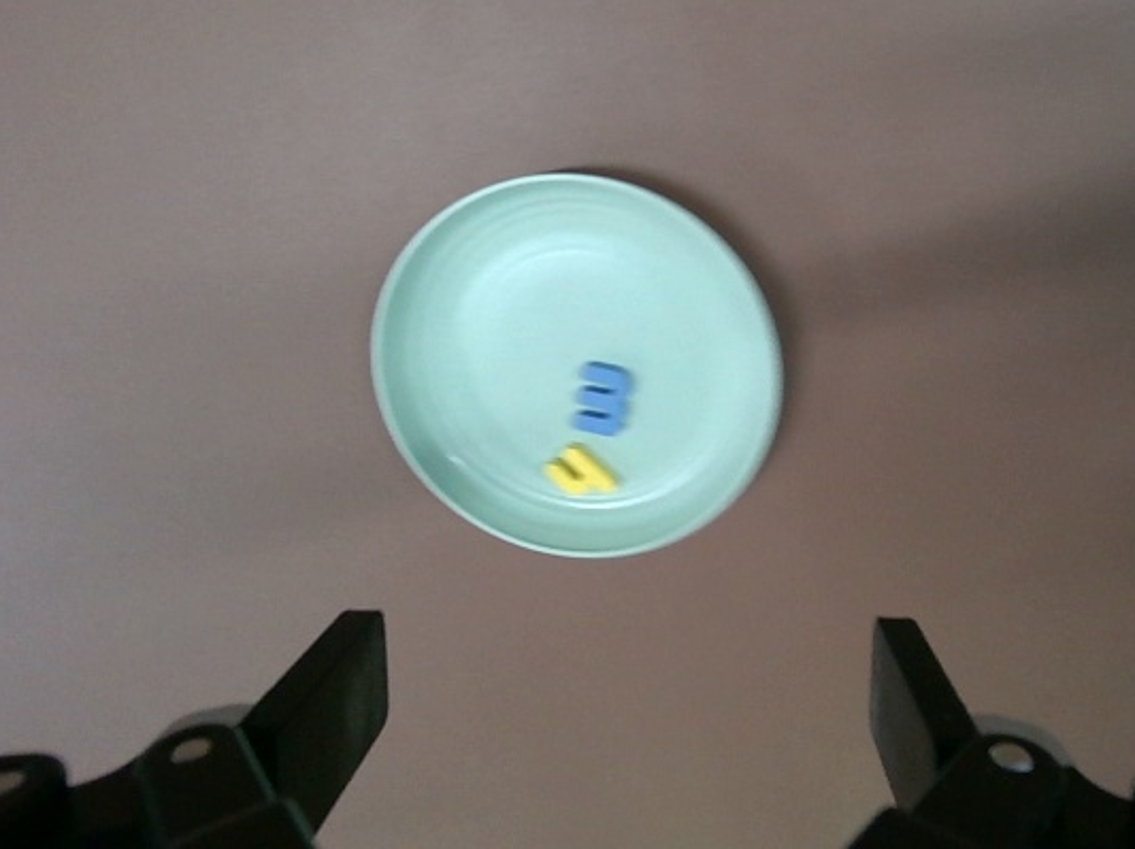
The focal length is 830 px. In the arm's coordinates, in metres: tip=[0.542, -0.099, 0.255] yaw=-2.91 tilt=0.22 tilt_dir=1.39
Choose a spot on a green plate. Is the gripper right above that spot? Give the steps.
Green plate: pixel (546, 275)
Spot straight below the gripper: (707, 326)
Error right in the picture ≈ -0.079 m
Error up in the picture ≈ 0.025 m
Picture right, in the arm's axes = (cos(yaw), sin(yaw)) = (cos(-2.91), sin(-2.91)) = (-0.973, -0.230)
Picture up, in the arm's axes = (-sin(yaw), cos(yaw)) = (0.230, -0.973)
Move = error right · picture right + error up · picture up = -0.079 · (-0.973, -0.230) + 0.025 · (0.230, -0.973) = (0.083, -0.006) m
New position = tip + move = (0.542, -0.099) + (0.083, -0.006) = (0.625, -0.105) m
Distance to move = √(0.083² + (-0.006)²) = 0.083 m
Lined up (within 0.02 m)? 0.083 ≥ 0.02, so no
